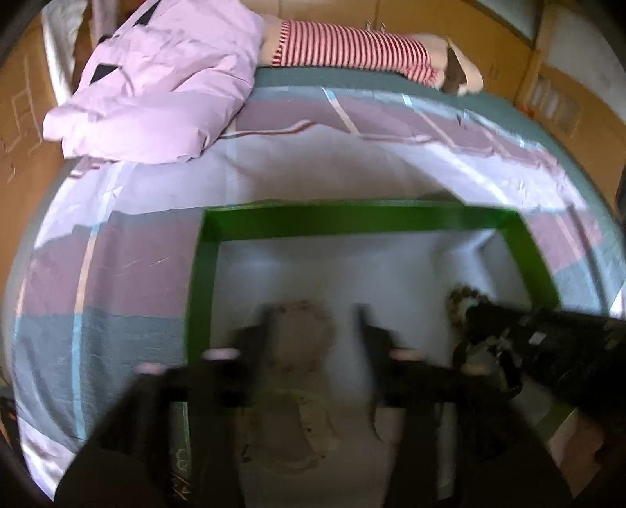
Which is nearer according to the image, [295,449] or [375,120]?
[295,449]

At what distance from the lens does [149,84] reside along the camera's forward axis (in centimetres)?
24.6

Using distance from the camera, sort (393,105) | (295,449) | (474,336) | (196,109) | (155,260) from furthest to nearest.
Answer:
(393,105)
(196,109)
(155,260)
(474,336)
(295,449)

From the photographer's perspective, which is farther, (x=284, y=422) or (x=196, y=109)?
(x=196, y=109)

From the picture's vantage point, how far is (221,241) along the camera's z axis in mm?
166

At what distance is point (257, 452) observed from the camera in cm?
11.8

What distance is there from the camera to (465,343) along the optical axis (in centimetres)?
15.9

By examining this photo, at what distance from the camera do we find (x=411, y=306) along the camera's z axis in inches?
7.52

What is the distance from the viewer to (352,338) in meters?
0.174

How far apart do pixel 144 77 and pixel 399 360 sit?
1.496 feet

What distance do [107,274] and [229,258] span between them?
147mm

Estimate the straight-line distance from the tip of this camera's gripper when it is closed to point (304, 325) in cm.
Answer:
5.2

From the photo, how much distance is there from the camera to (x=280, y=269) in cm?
19.7

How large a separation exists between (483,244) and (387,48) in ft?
2.408

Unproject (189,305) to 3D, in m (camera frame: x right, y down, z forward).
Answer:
(-0.063, 0.029, 0.108)

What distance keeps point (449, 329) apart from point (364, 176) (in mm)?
197

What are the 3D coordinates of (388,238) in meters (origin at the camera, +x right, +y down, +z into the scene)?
(0.060, -0.008, 0.187)

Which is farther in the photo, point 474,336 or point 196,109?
point 196,109

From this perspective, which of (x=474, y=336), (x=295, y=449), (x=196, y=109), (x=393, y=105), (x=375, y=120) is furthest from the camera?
(x=393, y=105)

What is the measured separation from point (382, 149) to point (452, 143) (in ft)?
0.687

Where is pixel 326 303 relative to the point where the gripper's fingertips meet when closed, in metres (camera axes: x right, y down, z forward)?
(0.011, 0.008, 0.058)

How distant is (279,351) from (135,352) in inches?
4.99

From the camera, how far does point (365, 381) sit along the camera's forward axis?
0.509ft

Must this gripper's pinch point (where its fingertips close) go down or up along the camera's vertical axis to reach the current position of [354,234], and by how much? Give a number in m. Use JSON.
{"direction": "up", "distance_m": 0.046}

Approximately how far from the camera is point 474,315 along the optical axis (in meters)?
0.160

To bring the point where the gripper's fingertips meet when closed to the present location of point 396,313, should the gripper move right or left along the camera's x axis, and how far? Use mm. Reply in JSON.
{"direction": "right", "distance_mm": 69}

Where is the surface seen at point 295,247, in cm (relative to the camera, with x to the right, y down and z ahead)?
(-1.3, -0.1, 18.4)
